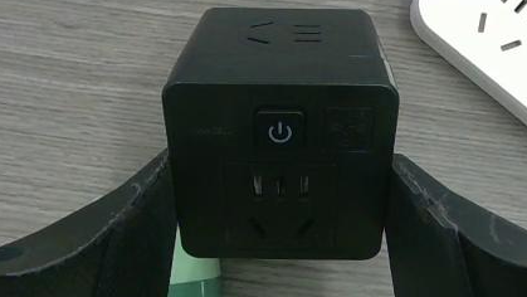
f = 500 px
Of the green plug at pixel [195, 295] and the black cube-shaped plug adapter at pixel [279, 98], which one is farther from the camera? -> My answer is the green plug.
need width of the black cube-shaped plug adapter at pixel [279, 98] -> 56 mm, roughly.
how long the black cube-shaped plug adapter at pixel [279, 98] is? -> It comes to about 79 mm.
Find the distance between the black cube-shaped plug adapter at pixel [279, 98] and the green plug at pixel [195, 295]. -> Straight line: 82 mm.
